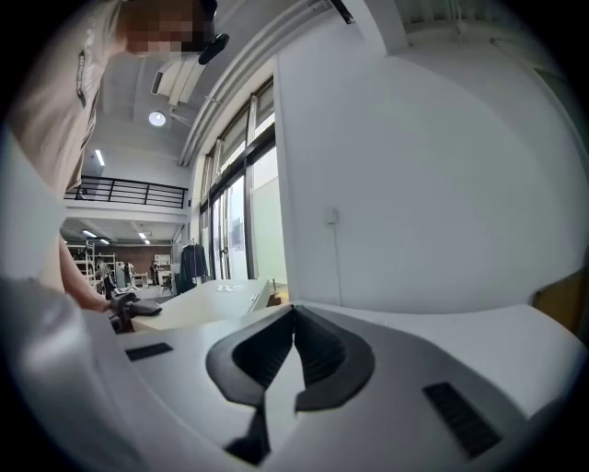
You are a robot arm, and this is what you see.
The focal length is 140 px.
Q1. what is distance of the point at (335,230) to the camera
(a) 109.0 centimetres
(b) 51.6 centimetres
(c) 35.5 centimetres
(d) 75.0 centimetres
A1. (d) 75.0 centimetres

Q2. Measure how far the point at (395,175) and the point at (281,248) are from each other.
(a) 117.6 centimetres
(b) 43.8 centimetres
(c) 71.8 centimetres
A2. (a) 117.6 centimetres

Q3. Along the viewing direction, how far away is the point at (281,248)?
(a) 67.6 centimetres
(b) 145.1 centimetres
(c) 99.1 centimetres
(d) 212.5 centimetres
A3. (b) 145.1 centimetres

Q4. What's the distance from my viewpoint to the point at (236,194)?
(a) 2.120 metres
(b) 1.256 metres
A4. (a) 2.120 metres

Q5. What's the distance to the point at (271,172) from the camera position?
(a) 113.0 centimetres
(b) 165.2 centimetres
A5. (b) 165.2 centimetres

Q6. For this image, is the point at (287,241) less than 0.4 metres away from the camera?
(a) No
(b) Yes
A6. (a) No

